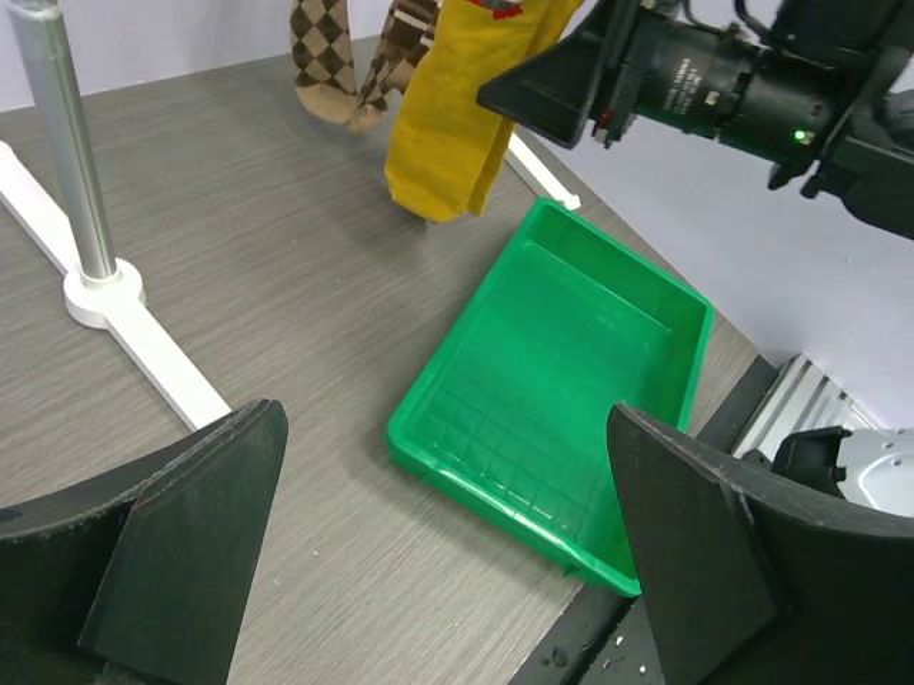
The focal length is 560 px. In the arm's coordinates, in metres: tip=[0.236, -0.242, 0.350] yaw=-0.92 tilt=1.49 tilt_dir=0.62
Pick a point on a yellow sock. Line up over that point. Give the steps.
Yellow sock: at (464, 107)
Going straight down, the gripper lands at: (310, 618)
Offset right in the picture ≈ 0.045 m
Offset up in the picture ≈ 0.313 m
Picture right, in the arm's axes = (cos(yaw), sin(yaw)) = (cos(-0.92), sin(-0.92)) = (0.606, -0.796)
Picture up, in the arm's axes = (-sin(yaw), cos(yaw)) = (0.796, 0.606)
Move = offset right × picture right + offset up × picture up = 0.045 × (0.606, -0.796) + 0.313 × (0.796, 0.606) = (0.276, 0.154) m
New position = tip + move = (0.236, -0.242) + (0.276, 0.154) = (0.512, -0.088) m
Length of the move = √(0.276² + 0.154²) = 0.316 m
Lined up already (within 0.02 m)? 0.316 ≥ 0.02, so no
